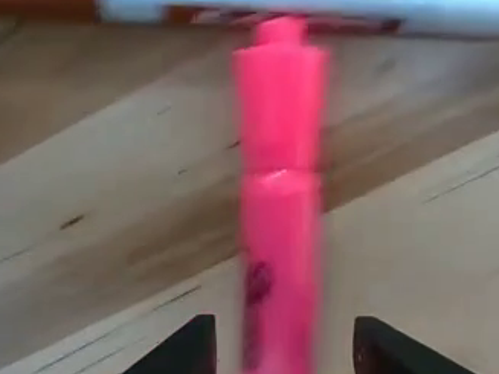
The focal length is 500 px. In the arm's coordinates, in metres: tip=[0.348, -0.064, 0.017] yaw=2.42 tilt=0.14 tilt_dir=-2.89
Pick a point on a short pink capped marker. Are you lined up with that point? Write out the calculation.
Short pink capped marker: at (275, 267)
Going straight down, the gripper lands at: (293, 342)
Offset right in the image ≈ -0.004 m
Offset up in the image ≈ 0.019 m
Image right, in the arm's axes = (cos(yaw), sin(yaw)) = (cos(2.42), sin(2.42)) = (-0.751, 0.661)
Image up, in the arm's axes = (-sin(yaw), cos(yaw)) = (-0.661, -0.751)
Move = offset right · image right + offset up · image up = -0.004 · (-0.751, 0.661) + 0.019 · (-0.661, -0.751) = (-0.010, -0.017) m
New position = tip + move = (0.348, -0.064) + (-0.010, -0.017) = (0.338, -0.081) m
Length of the move = √((-0.010)² + (-0.017)²) = 0.01972 m
Lined up (within 0.02 m)? 0.01972 < 0.02, so yes
